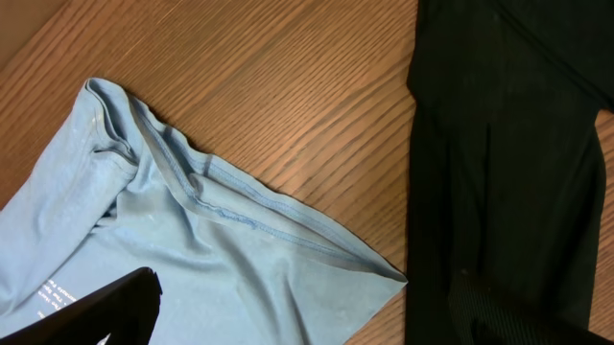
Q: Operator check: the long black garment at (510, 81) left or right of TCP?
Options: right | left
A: right
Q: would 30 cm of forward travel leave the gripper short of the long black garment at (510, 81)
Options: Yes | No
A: No
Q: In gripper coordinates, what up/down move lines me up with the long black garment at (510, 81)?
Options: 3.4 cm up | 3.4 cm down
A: 3.4 cm up
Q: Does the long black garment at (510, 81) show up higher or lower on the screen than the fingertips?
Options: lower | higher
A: higher
